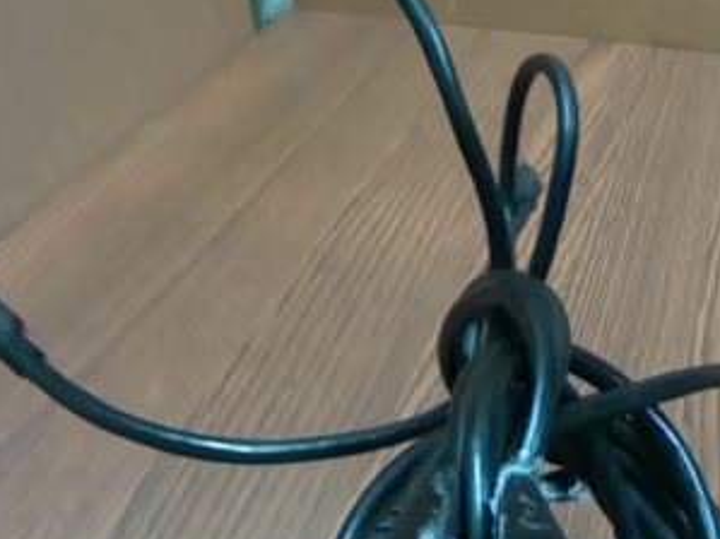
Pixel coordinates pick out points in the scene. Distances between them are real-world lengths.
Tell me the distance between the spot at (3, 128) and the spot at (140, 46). The distance separating the spot at (3, 128) and the spot at (140, 46) is roughly 16.5 cm.
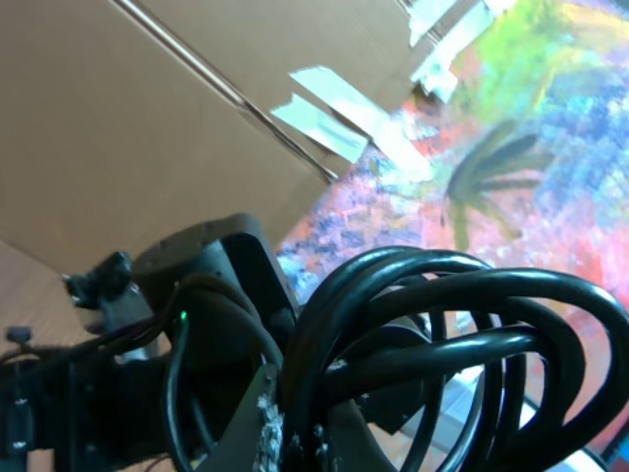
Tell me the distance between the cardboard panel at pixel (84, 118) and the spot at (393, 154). The distance separating the cardboard panel at pixel (84, 118) and the spot at (393, 154) is roughly 53.1 cm.
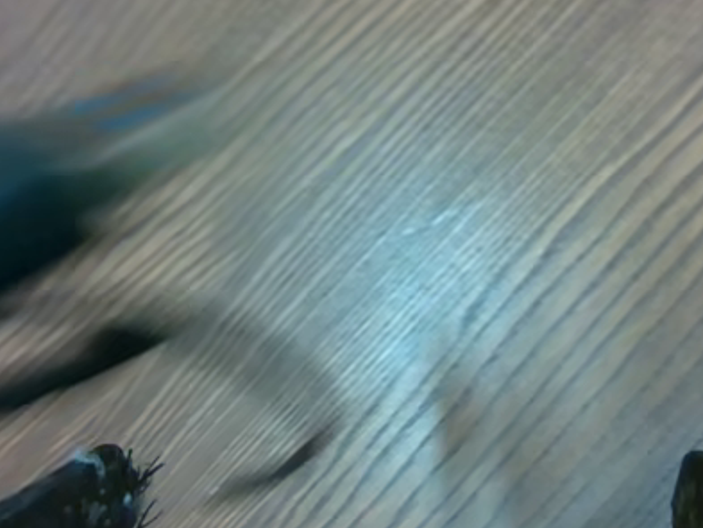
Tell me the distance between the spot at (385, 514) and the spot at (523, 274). The distance separating the spot at (385, 514) and the spot at (523, 274) is roughly 11.9 cm.
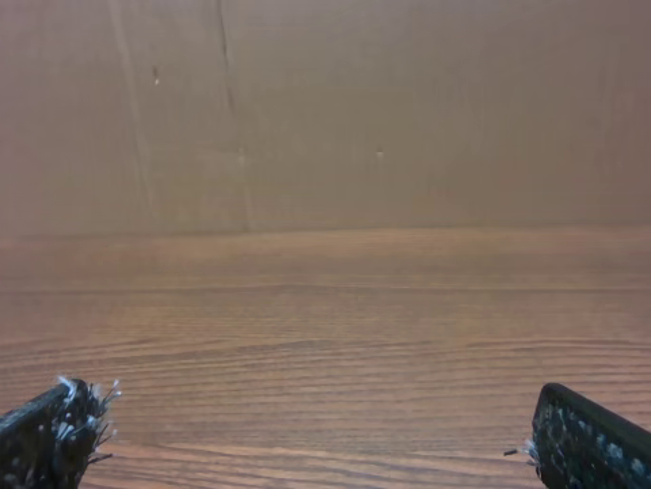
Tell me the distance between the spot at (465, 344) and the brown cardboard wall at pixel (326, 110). The distance separating the spot at (465, 344) and the brown cardboard wall at pixel (326, 110) is roughly 34.2 cm.
